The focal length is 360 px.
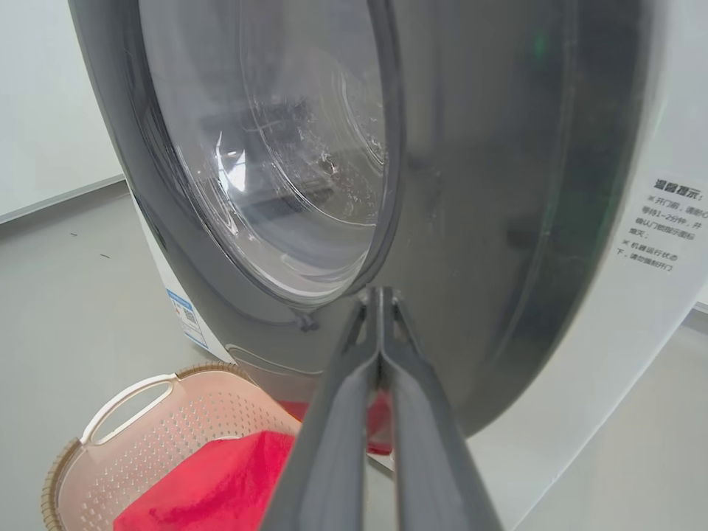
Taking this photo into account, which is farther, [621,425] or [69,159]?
[69,159]

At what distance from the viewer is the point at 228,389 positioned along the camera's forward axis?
0.437 m

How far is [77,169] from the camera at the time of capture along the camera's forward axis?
938mm

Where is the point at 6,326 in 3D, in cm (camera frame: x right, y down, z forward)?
(-67.7, 11.7, 68.5)

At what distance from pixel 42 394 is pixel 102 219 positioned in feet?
2.084

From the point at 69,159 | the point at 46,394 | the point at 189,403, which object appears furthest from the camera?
the point at 69,159

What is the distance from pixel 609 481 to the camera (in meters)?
0.444

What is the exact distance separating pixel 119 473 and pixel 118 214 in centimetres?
92.5

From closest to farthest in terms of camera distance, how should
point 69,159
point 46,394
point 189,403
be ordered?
point 189,403 < point 46,394 < point 69,159

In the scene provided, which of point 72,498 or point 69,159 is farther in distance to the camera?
point 69,159

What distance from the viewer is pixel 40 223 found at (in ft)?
3.387

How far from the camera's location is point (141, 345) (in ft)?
2.153

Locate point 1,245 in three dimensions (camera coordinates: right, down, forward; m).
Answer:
(-0.917, -0.054, 0.932)

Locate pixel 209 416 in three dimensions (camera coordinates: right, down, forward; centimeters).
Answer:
(-18.0, 18.8, 43.7)

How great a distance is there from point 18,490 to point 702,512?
2.913 feet

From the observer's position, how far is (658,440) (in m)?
0.489

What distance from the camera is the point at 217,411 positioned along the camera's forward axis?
44.0 centimetres

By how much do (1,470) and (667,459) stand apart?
0.930m

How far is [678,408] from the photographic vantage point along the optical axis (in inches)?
21.01

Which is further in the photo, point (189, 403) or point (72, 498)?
point (189, 403)

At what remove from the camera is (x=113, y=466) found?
352 millimetres

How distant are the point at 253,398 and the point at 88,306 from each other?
0.536 metres

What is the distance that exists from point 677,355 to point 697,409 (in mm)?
127
